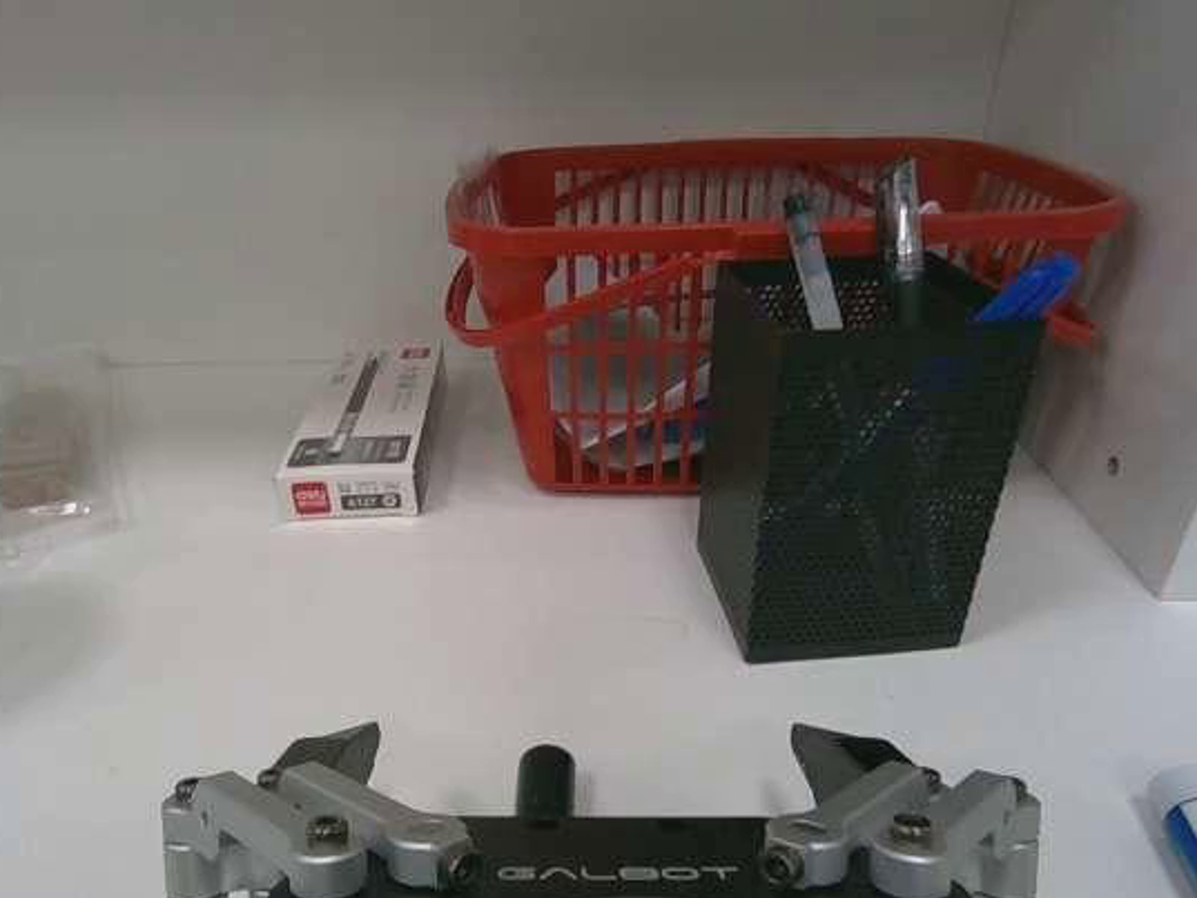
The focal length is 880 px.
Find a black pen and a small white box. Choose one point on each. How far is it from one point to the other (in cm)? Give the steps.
Black pen: at (549, 776), depth ≈ 22.7 cm
Small white box: at (359, 431), depth ≈ 38.6 cm
Offset in the image plane ≈ 13.8 cm
Depth offset = 38.6 − 22.7 = 15.9 cm
Total distance = √(offset in the image plane² + depth offset²) = √(13.8² + 15.9²) = 21.1 cm
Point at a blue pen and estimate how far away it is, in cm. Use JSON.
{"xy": [1024, 293], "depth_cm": 22.2}
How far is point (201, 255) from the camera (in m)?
0.493
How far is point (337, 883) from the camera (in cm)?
11.7
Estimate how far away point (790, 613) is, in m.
0.271
